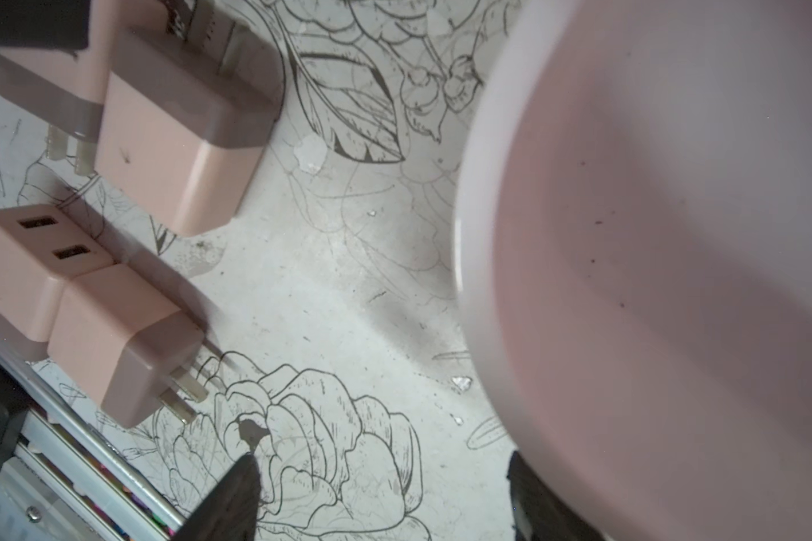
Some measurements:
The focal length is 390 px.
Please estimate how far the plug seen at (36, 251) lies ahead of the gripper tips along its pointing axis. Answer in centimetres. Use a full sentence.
The approach depth from the fingertips to the plug seen at (36, 251) is about 6.5 centimetres.
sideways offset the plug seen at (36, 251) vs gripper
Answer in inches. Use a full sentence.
Measured left/right from the fingertips, the plug seen at (36, 251) sits 5.1 inches left.
